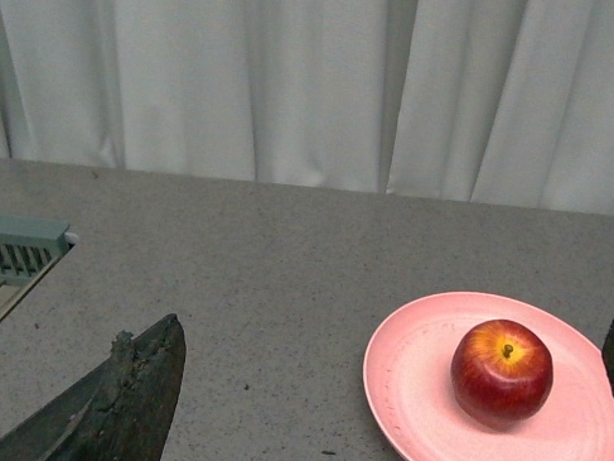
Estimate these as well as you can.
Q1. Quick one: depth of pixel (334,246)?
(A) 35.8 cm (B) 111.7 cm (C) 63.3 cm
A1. (C) 63.3 cm

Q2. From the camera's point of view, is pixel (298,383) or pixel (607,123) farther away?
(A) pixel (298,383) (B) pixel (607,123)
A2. (B) pixel (607,123)

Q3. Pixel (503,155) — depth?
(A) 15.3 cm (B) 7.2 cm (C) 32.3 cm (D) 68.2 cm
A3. (D) 68.2 cm

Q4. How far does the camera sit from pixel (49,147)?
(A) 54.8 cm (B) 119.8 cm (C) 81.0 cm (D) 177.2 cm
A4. (C) 81.0 cm

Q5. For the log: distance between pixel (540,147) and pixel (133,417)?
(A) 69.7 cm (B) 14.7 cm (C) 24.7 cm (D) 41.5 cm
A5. (A) 69.7 cm

